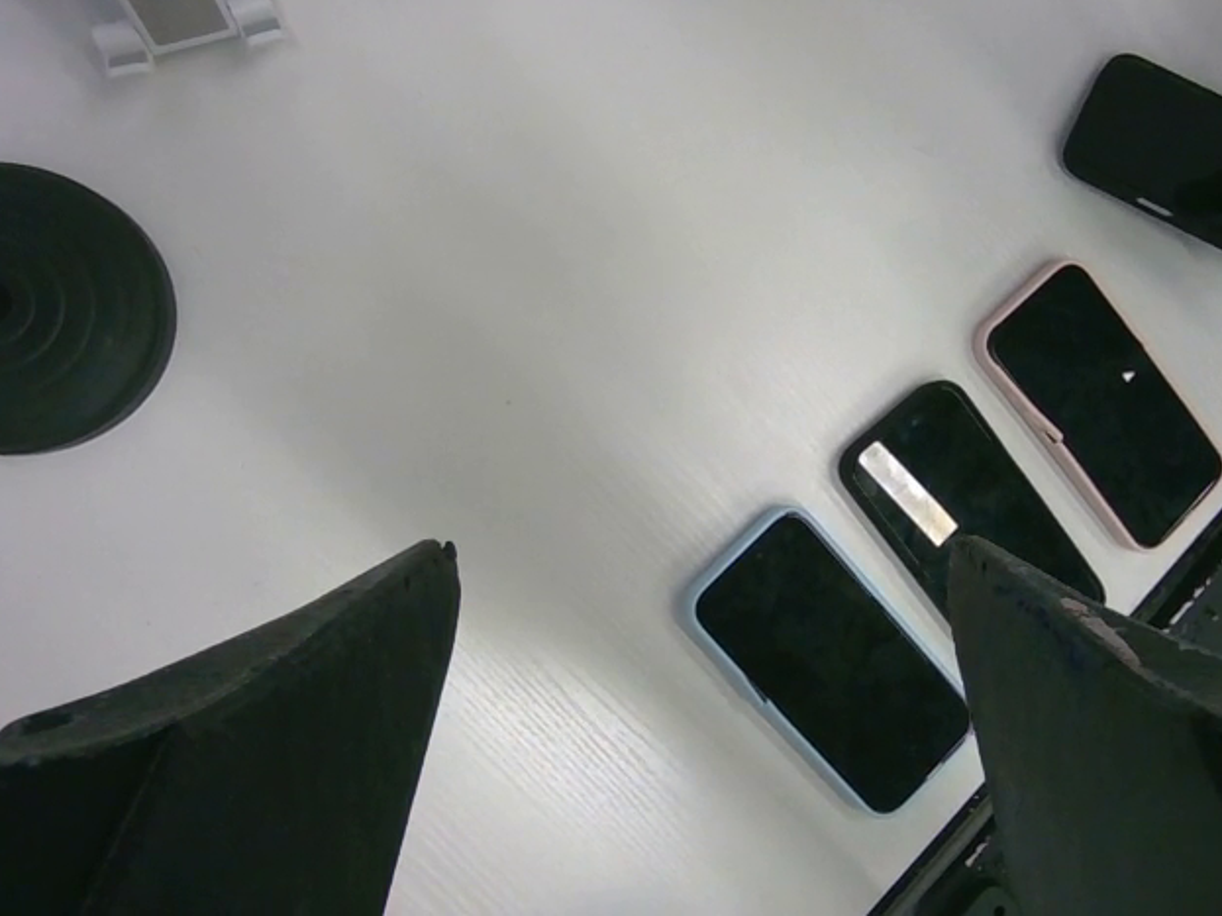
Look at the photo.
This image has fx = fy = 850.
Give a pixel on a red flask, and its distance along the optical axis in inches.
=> I can't answer that: there isn't a red flask in the photo.
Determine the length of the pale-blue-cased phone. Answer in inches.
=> Approximately 5.9 inches
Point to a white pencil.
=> I can't see the white pencil here.
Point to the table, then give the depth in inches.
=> 552,210, 15.0 inches
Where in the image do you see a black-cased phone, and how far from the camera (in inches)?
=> 964,495, 16.3 inches
